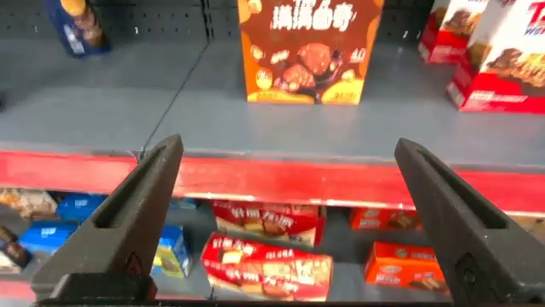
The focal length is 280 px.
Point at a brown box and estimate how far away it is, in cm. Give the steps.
Location: (307, 37)
Endpoints: (243, 52), (370, 52)
Size in pixels = 370 - 243 = 127 px
Real size ≈ 13.5 cm
Depth = focal length * real size / size in pixels = 280 * 13.5 / 127 = 29.8 cm
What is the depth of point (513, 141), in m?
0.283
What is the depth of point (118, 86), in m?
0.385
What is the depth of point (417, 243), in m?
0.652
